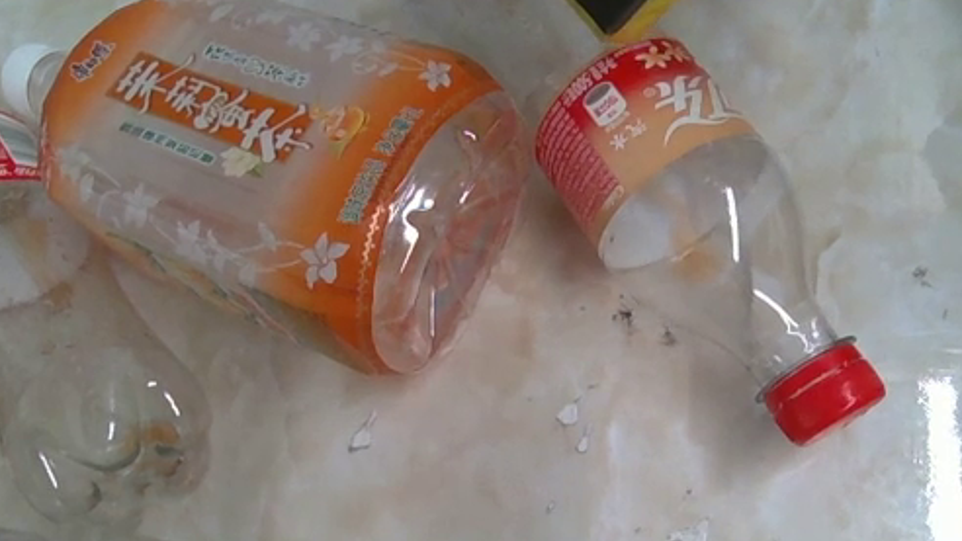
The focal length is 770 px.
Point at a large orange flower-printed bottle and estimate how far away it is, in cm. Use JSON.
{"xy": [268, 170], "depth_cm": 21.8}
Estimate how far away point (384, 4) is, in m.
0.340
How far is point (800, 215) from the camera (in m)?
0.272
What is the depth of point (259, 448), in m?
0.275
